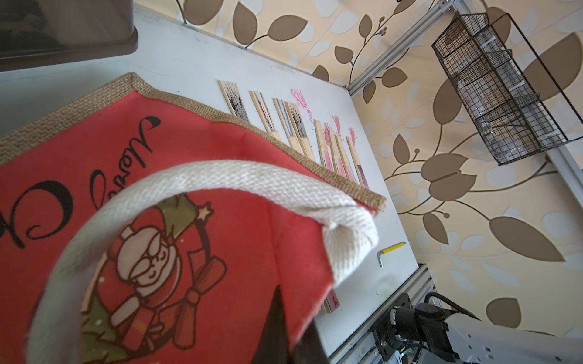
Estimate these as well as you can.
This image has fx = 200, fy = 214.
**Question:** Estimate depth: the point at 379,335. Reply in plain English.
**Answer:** Depth: 47.0 centimetres.

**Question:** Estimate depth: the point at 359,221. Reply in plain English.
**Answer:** Depth: 8.4 centimetres.

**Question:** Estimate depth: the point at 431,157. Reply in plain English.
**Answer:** Depth: 71.1 centimetres.

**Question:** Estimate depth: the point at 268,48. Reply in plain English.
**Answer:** Depth: 60.1 centimetres.

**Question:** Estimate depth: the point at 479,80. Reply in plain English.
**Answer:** Depth: 53.6 centimetres.

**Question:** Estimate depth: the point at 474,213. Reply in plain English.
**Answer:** Depth: 63.2 centimetres.

